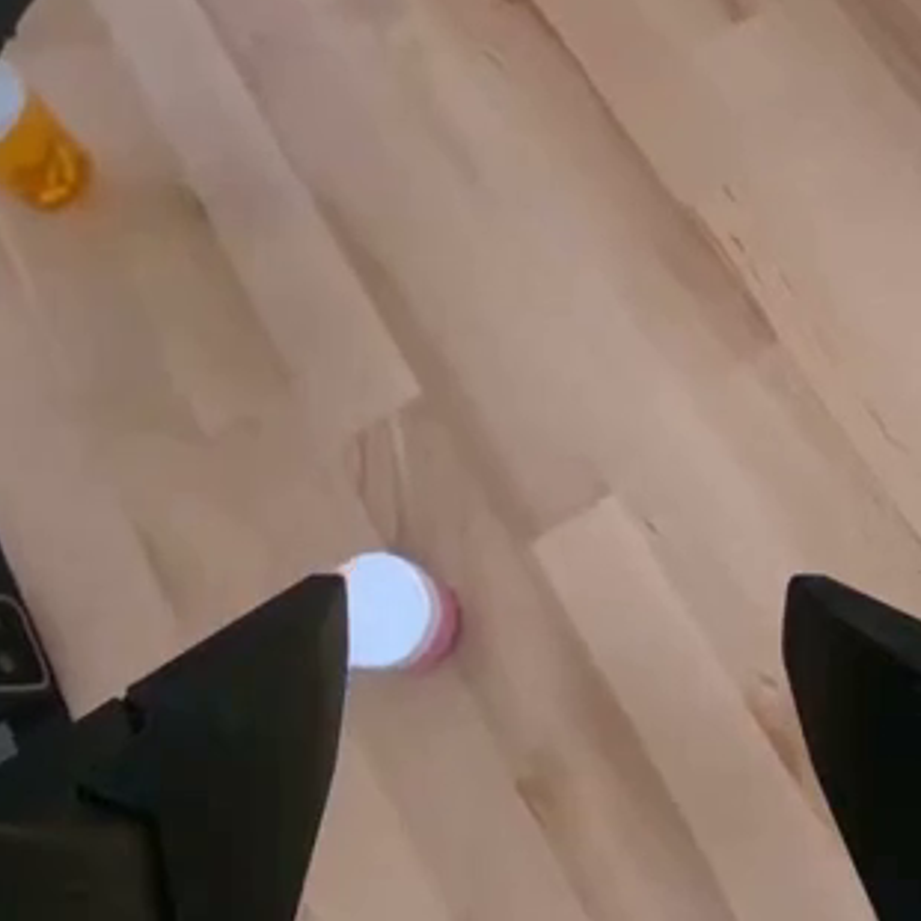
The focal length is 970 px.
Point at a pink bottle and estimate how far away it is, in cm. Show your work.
Pixel: (396, 619)
Edge pixels: (399, 554), (399, 669)
Size in pixels = 669 − 554 = 115 px
True size ≈ 3.8 cm
Depth = focal length × true size / size in pixels = 970 × 3.8 / 115 = 32.1 cm
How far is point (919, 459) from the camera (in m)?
0.385
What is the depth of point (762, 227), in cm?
41.7
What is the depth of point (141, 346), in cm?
44.0
